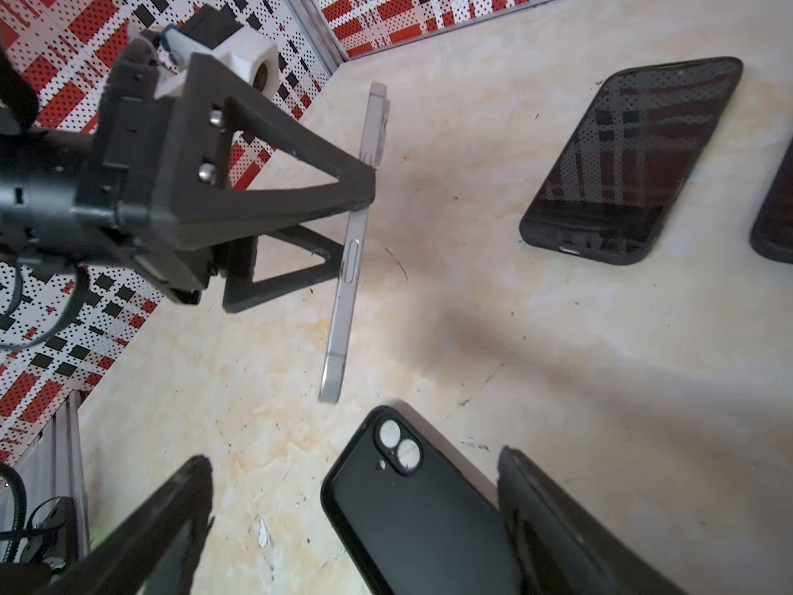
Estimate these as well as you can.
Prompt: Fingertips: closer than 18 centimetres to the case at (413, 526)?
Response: yes

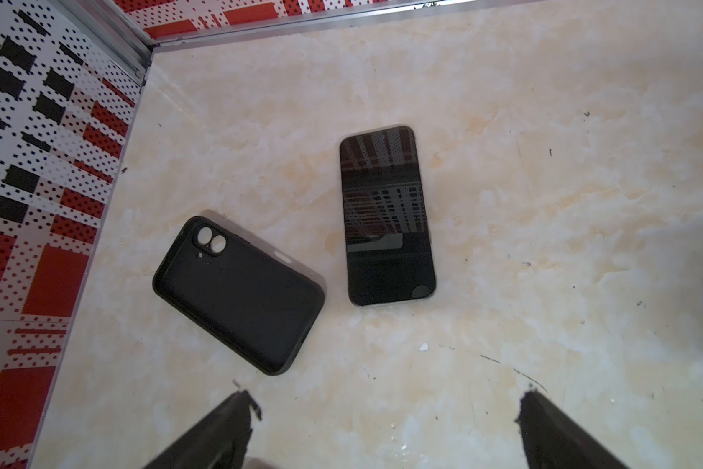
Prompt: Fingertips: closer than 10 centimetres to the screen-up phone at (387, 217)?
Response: no

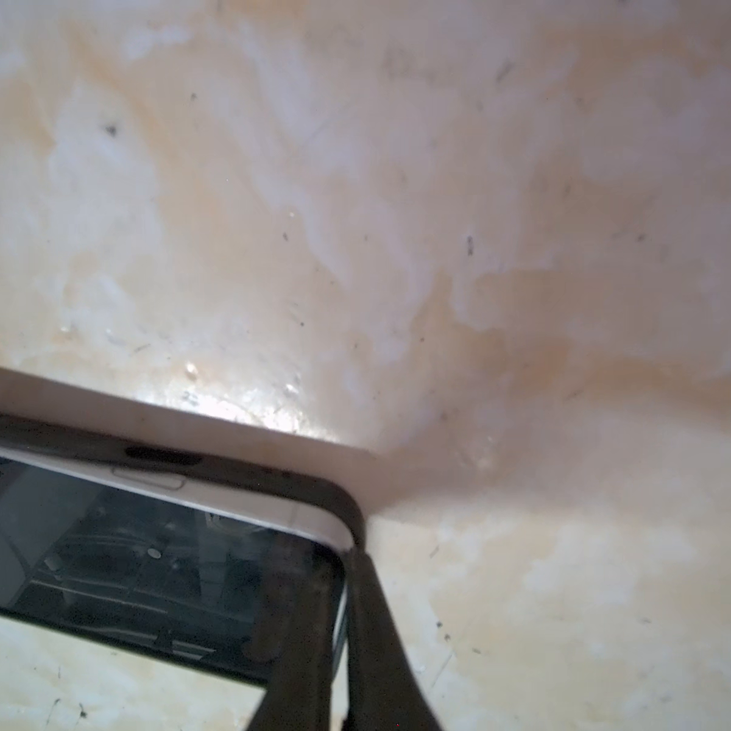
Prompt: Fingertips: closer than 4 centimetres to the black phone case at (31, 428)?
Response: no

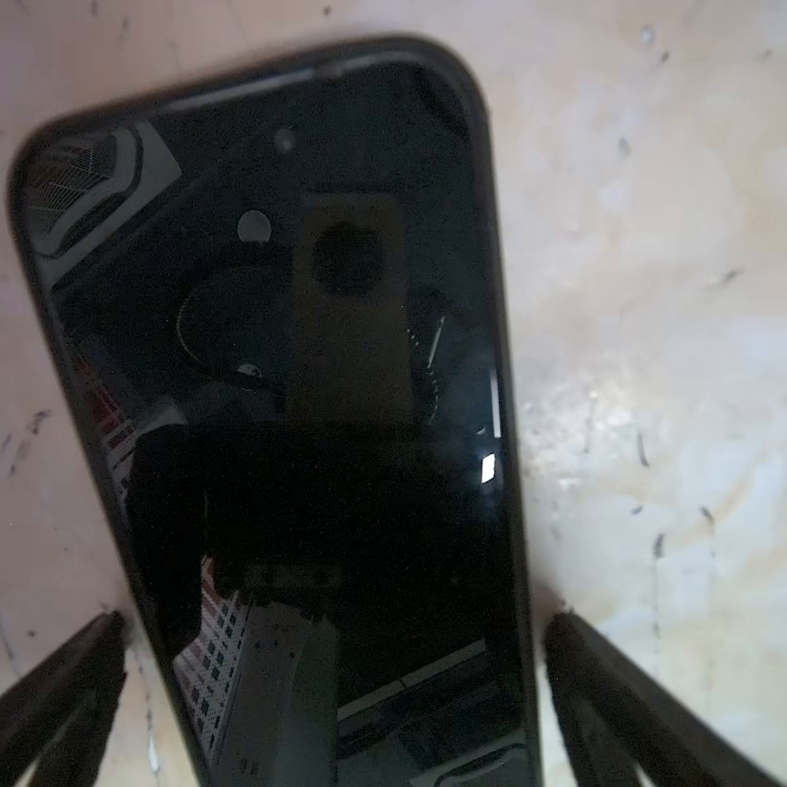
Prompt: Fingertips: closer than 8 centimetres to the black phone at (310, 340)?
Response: yes

